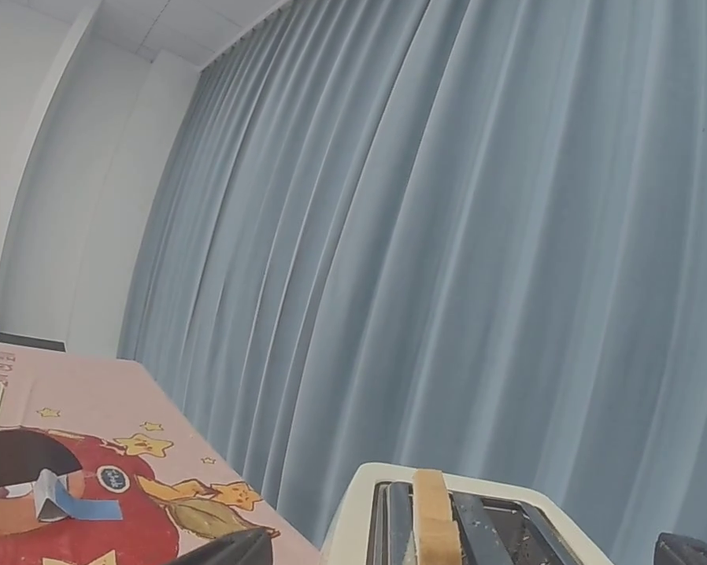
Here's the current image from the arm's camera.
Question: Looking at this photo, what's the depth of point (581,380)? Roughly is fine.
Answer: 63 cm.

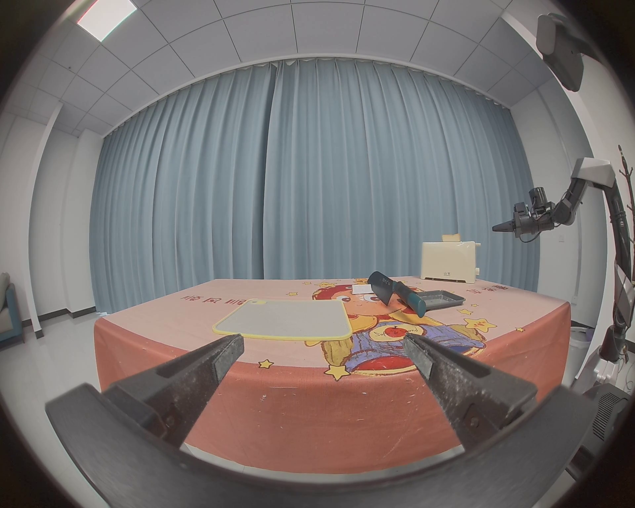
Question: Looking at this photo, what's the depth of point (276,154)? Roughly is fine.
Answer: 119 cm.

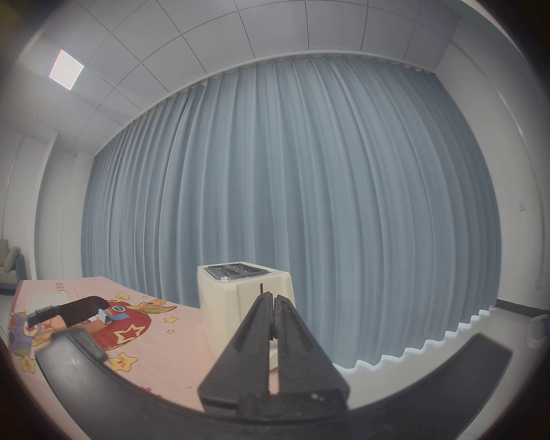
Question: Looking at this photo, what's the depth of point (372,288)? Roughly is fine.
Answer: 74 cm.

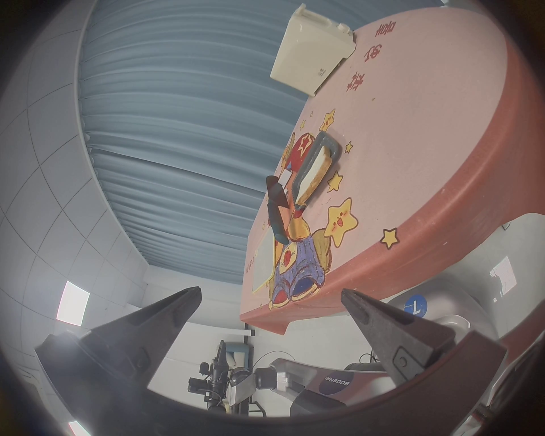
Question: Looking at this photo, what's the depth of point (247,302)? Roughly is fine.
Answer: 60 cm.

